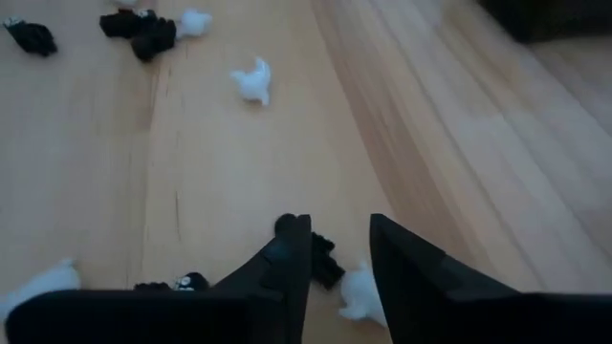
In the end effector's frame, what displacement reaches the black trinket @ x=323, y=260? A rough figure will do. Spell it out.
Left by five millimetres, then down by twenty-one millimetres, then forward by nine millimetres
